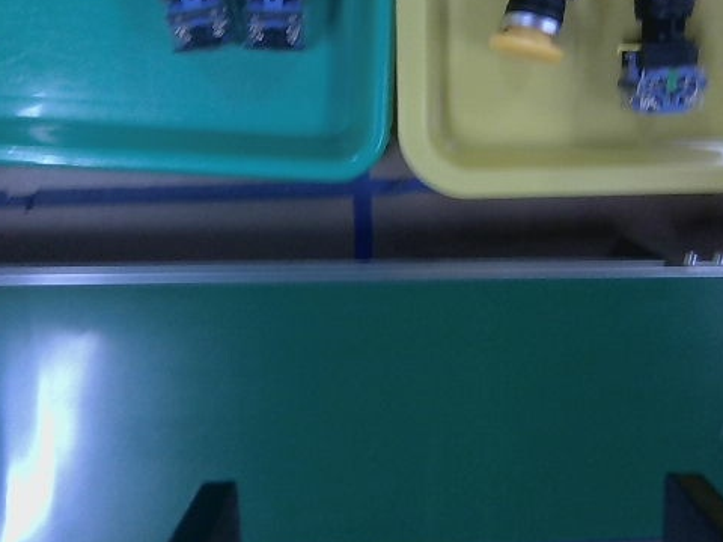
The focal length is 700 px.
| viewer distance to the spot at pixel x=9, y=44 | 360 millimeters |
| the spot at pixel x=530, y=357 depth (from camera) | 340 millimeters |
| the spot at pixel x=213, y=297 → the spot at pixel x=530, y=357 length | 154 millimeters |
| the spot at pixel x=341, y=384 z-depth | 342 millimeters |
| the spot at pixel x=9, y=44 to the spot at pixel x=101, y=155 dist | 77 millimeters |
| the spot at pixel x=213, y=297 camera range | 328 millimeters |
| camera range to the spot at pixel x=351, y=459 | 353 millimeters |
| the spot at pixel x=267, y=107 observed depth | 371 millimeters |
